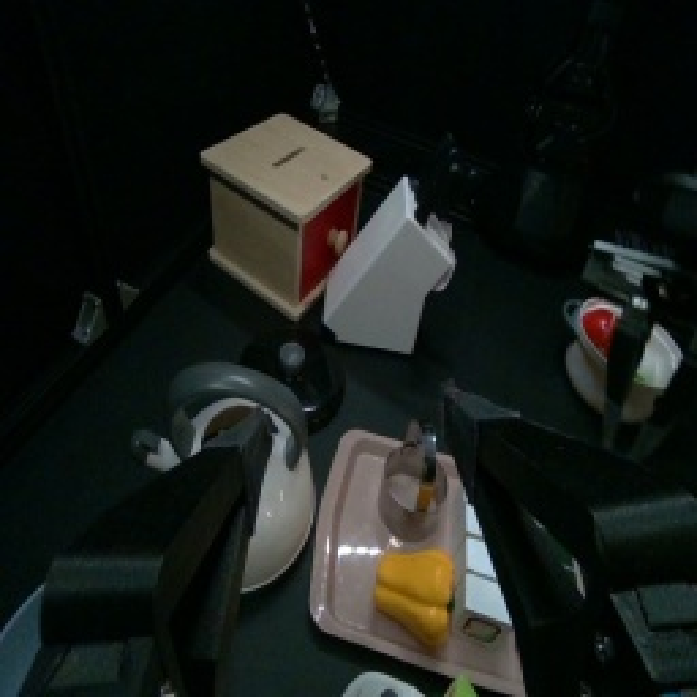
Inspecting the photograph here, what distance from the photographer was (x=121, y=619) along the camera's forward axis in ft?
0.223

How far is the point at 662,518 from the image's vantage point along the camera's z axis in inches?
2.89

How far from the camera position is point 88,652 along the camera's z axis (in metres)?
0.068

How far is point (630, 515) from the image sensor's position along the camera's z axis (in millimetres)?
73

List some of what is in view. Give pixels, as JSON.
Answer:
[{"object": "kettle", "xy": [287, 521]}, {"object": "holder", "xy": [396, 265]}, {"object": "box", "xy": [284, 213]}]

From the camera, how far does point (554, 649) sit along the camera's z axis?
9.9 centimetres

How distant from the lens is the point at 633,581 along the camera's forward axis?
0.072 metres

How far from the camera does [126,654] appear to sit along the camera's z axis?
6.8 cm
